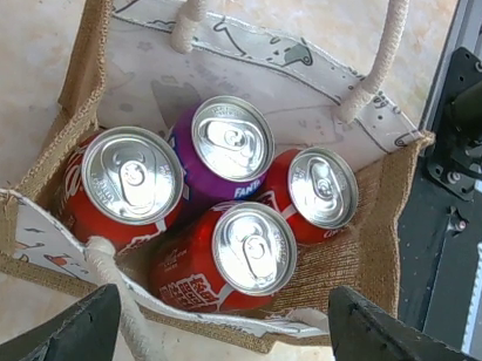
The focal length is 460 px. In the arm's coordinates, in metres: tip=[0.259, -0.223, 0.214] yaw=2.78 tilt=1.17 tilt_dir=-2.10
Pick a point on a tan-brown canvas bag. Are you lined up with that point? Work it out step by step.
Tan-brown canvas bag: pixel (362, 260)
Going straight down, the gripper lands at: (129, 335)
Offset right in the picture ≈ 0.115 m
Offset up in the picture ≈ 0.038 m
Picture right, in the arm's axes = (cos(yaw), sin(yaw)) = (cos(2.78), sin(2.78)) = (-0.935, 0.354)
Picture up, in the arm's axes = (-sin(yaw), cos(yaw)) = (-0.354, -0.935)
Move = offset right · picture right + offset up · picture up = 0.115 · (-0.935, 0.354) + 0.038 · (-0.354, -0.935) = (-0.121, 0.005) m
New position = tip + move = (0.259, -0.223) + (-0.121, 0.005) = (0.138, -0.218) m
Distance to move = √((-0.121)² + 0.005²) = 0.121 m
Lined up (within 0.02 m)? 0.121 ≥ 0.02, so no
